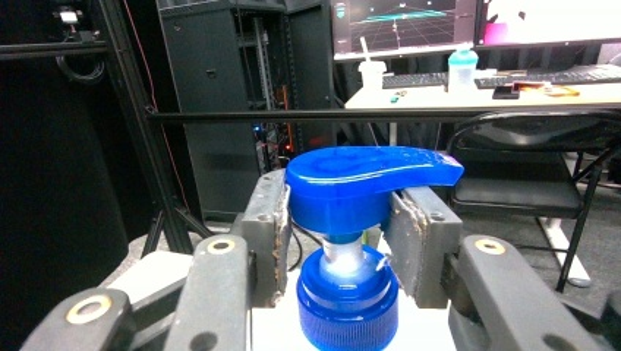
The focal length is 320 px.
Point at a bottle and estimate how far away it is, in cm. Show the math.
Pixel: (465, 57)
Edges: (463, 46), (463, 91)
Apparent span = 91 − 46 = 45 px
True span ≈ 14.4 cm
Depth = focal length × true span ÷ apparent span = 320 × 14.4 ÷ 45 = 102.4 cm
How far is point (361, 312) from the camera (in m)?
0.090
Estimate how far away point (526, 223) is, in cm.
161.7
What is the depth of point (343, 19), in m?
1.392
